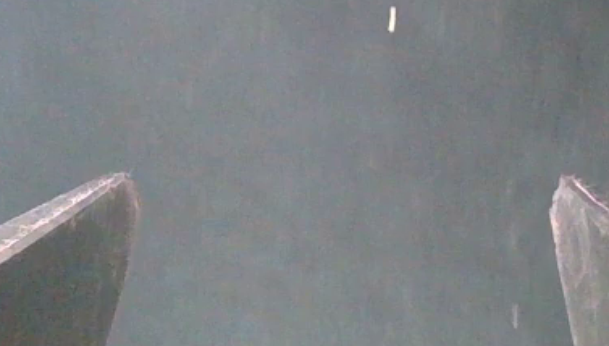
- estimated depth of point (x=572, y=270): 129 mm.
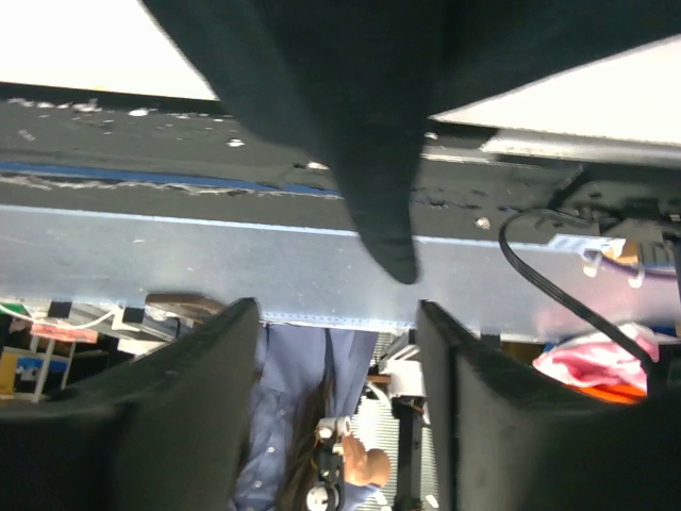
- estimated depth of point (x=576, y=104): 173 mm.
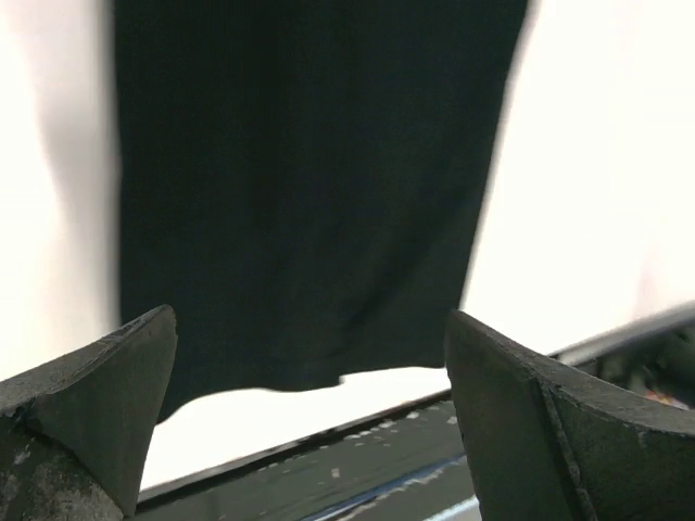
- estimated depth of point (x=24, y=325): 209 mm.
